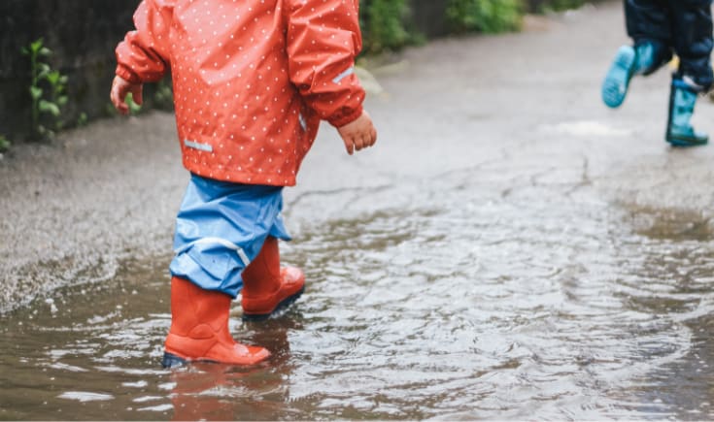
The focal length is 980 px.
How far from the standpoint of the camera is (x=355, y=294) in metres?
3.01

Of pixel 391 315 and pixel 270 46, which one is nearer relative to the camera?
pixel 270 46

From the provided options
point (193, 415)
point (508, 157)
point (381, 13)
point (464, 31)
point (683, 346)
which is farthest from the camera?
point (464, 31)

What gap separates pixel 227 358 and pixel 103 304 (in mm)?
635

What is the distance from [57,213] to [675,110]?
2844 mm

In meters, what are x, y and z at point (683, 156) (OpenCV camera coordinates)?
(1.51, -0.25, 4.51)

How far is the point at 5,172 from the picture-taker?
4.23 metres

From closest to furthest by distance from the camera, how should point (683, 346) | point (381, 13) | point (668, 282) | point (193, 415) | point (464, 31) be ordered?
point (193, 415) < point (683, 346) < point (668, 282) < point (381, 13) < point (464, 31)

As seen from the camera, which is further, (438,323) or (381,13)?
(381,13)

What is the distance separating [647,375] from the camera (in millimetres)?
2314

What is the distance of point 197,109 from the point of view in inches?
95.9

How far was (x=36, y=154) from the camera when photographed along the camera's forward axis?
14.8 ft

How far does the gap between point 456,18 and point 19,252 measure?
6.62 m

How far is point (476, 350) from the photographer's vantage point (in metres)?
2.52

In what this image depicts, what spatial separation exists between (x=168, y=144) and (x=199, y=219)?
257cm

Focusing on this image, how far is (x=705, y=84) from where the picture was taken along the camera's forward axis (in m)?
4.56

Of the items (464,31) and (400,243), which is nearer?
(400,243)

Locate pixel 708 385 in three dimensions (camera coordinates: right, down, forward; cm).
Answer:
(81, 40, 225)

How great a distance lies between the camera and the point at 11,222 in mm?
3592

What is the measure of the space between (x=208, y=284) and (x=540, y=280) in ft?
3.81

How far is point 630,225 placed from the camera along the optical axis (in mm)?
3658

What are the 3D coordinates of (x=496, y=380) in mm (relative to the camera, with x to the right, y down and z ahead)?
(330, 401, 2307)

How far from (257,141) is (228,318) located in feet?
1.68
